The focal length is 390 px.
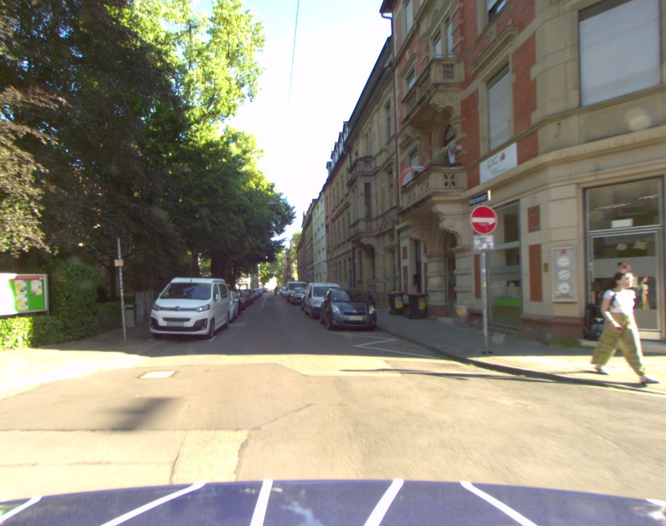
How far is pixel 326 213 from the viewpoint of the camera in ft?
138

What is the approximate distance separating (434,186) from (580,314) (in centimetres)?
562

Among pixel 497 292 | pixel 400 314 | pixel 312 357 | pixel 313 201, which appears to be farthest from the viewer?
pixel 313 201

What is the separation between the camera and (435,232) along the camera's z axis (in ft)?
50.2

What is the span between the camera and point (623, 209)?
12.5 m

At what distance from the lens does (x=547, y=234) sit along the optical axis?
31.9 feet

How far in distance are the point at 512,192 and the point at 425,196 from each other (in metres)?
3.04

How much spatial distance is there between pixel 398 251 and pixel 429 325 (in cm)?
605

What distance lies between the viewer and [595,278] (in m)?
9.33

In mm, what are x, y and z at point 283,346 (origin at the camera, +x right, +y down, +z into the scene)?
(-1440, 2308, 10401)

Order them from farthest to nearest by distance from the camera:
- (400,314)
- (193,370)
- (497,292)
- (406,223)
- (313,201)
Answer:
(313,201), (400,314), (406,223), (497,292), (193,370)

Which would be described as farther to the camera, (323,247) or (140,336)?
(323,247)

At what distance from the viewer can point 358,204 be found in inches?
925

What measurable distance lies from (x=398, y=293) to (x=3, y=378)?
49.2 feet

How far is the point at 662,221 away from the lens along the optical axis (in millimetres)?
8715

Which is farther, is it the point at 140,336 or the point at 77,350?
the point at 140,336

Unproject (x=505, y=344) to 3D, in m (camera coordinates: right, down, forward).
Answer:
(3.99, 2.00, 9.99)

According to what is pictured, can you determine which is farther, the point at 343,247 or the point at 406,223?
the point at 343,247

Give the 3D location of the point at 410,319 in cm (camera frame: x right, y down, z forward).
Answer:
(293, 232, 1608)

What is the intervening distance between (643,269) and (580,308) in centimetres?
127

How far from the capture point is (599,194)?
9980 millimetres

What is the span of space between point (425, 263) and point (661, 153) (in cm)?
856

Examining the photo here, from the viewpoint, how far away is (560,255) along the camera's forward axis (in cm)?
942
